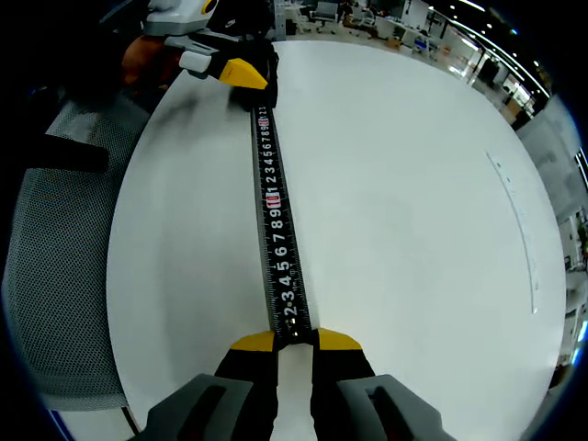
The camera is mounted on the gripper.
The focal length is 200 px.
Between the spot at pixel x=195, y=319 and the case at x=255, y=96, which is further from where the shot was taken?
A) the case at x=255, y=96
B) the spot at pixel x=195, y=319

A

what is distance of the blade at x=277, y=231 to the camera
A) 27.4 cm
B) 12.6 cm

B

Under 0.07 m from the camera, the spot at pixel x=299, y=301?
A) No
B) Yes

A

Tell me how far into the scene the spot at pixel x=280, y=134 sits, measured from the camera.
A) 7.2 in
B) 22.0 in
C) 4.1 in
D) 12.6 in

A

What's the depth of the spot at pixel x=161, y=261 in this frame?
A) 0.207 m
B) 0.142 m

B

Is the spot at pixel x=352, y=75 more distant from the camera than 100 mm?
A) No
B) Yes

B

